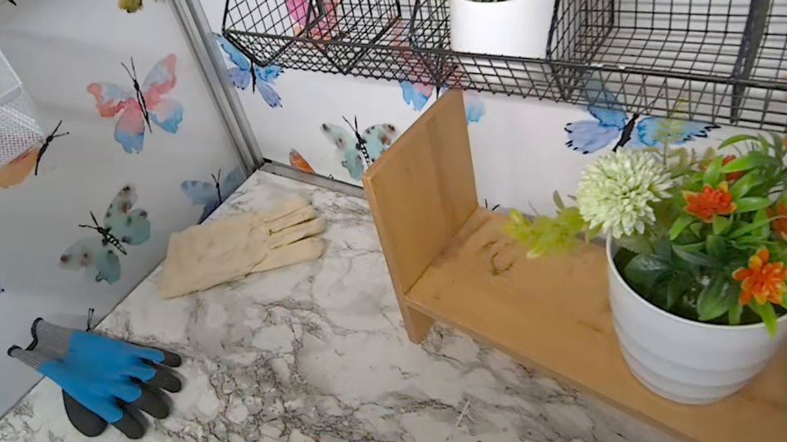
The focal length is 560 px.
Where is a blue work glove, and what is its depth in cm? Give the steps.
Pixel: (116, 375)
Endpoints: (79, 429), (103, 336)
Apparent size = sqrt((103 - 79)^2 + (429 - 336)^2) = 96 px
Actual size ≈ 11.1 cm
Depth = focal length * actual size / apparent size = 560 * 11.1 / 96 = 64.8 cm
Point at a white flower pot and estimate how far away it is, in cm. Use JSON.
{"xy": [694, 362], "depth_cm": 38.0}
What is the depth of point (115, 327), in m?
0.77
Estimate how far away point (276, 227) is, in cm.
81.9
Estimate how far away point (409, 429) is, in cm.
56.0
